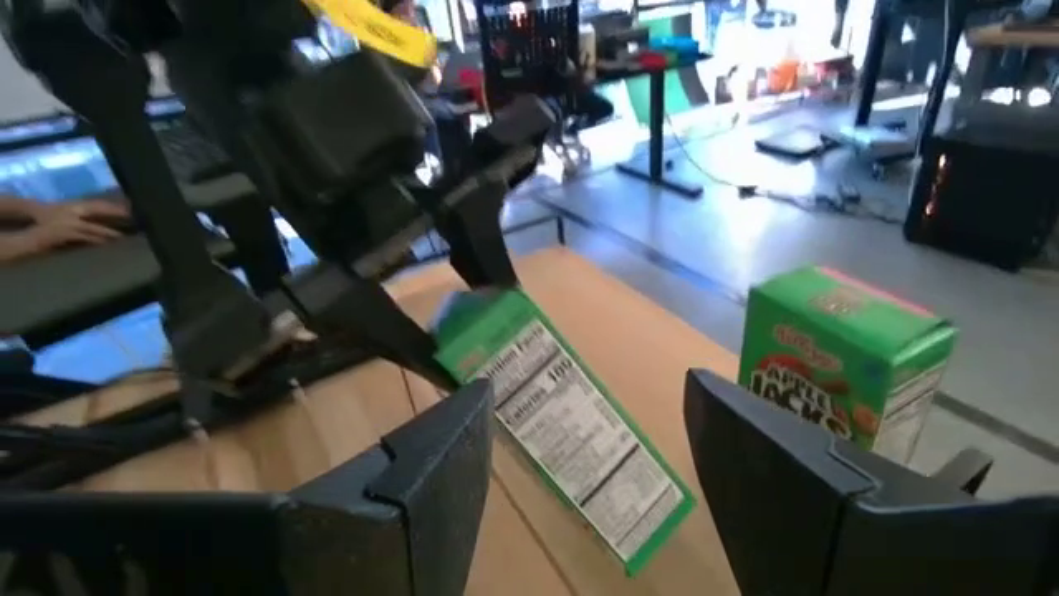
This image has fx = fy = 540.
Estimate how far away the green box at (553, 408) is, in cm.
21.9
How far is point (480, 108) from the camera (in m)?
2.450
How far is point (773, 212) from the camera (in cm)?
310.5
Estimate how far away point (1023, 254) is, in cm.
230.4
